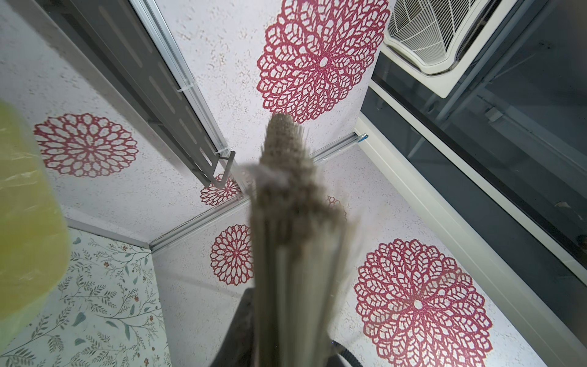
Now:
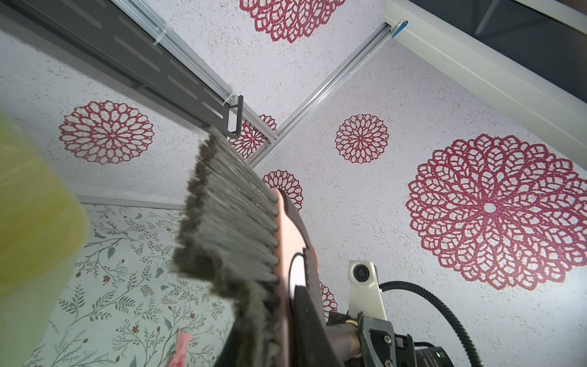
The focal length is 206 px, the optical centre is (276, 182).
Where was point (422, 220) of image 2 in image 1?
[366, 305]
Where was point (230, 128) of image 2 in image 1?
[216, 176]
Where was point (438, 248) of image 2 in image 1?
[377, 336]
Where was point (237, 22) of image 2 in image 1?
[250, 96]
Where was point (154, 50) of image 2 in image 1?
[176, 95]
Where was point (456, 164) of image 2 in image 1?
[396, 259]
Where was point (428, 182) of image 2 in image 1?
[374, 270]
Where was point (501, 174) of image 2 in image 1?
[426, 276]
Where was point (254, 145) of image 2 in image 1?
[226, 195]
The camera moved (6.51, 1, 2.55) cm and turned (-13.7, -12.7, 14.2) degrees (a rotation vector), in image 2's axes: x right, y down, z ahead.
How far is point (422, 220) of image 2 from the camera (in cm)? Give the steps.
In image 1: (366, 305)
Lens distortion: small, but non-square pixels can throw off triangulation
Depth by eye ≈ 60.5 cm
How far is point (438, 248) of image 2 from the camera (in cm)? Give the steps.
In image 1: (377, 336)
Lens distortion: small, but non-square pixels can throw off triangulation
Depth by eye ≈ 58.2 cm
